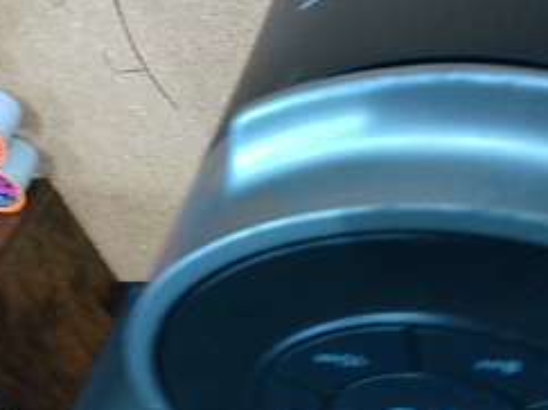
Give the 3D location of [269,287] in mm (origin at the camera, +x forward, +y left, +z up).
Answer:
(112, 1, -13)

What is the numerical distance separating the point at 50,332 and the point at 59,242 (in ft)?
0.248

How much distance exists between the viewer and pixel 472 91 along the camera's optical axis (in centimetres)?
9.4

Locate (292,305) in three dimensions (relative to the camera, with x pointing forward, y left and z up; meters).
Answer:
(0.114, -0.003, -0.017)

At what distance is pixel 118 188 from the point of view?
0.579 meters

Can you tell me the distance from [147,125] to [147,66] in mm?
54

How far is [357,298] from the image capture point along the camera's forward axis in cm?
11.0

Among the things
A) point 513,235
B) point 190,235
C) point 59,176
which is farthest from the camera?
point 59,176

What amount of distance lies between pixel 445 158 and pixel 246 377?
6.2 centimetres

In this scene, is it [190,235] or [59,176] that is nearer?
[190,235]

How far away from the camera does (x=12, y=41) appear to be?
49.2cm

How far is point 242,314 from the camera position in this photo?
0.119 meters

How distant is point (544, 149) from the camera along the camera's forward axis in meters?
0.094

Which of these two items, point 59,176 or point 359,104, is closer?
point 359,104

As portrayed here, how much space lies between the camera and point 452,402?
124 mm

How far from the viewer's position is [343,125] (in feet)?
0.331

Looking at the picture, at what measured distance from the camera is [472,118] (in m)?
0.095

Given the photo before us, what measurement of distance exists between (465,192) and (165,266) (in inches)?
2.10

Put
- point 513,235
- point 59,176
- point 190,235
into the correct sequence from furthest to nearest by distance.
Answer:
point 59,176, point 190,235, point 513,235

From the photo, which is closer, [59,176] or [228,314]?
[228,314]

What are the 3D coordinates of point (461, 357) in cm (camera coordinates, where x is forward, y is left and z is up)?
(11.4, -3.1, -2.5)

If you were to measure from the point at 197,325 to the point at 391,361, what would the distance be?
0.114 ft

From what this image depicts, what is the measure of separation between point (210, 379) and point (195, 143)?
398 mm
